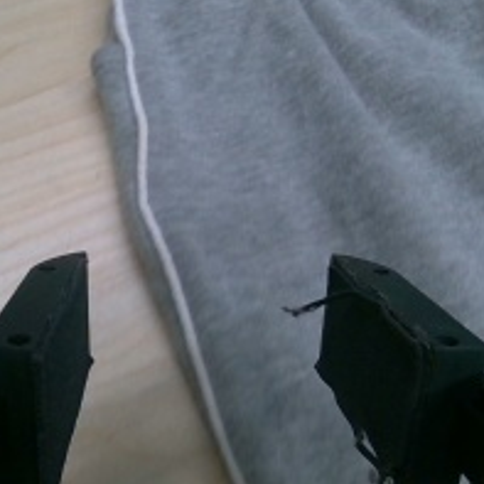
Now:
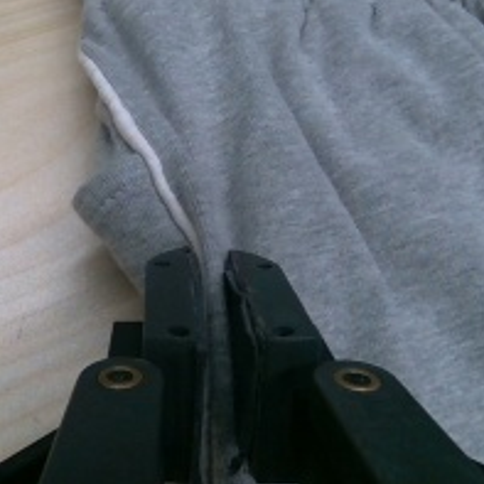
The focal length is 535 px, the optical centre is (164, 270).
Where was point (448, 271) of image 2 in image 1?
[443, 134]
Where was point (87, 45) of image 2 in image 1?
out of view
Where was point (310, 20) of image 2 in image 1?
out of view
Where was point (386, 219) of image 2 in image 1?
[390, 98]
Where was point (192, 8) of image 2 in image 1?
out of view
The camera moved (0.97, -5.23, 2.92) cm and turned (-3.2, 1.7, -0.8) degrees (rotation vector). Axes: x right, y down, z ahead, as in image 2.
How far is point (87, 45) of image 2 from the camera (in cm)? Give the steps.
Same point in image 1: out of view, so can't triangulate
Estimated depth ≈ 15.7 cm
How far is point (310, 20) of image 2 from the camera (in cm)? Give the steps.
Same point in image 1: out of view, so can't triangulate
Estimated depth ≈ 17.6 cm
